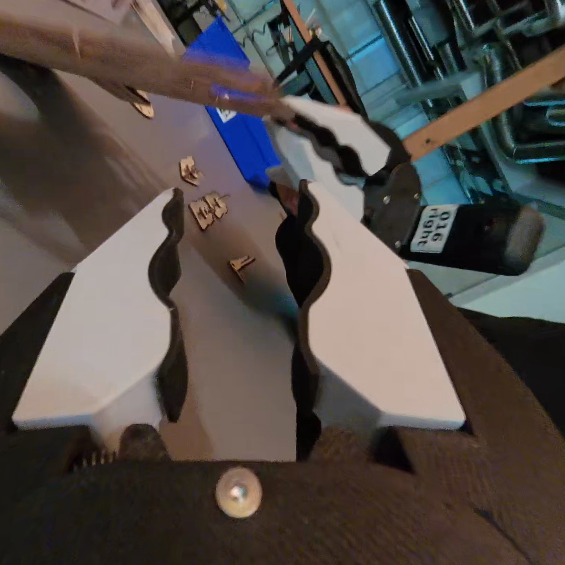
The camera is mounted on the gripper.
Between the blue bin located at x=233, y=140 and pixel x=185, y=188, the nearer to the camera turns out to be pixel x=185, y=188.
Between pixel x=29, y=147 and pixel x=530, y=328, the nearer to the camera turns out to be pixel x=29, y=147.
Between pixel x=364, y=449 and pixel x=490, y=341, the nearer to the camera turns out to be pixel x=364, y=449.
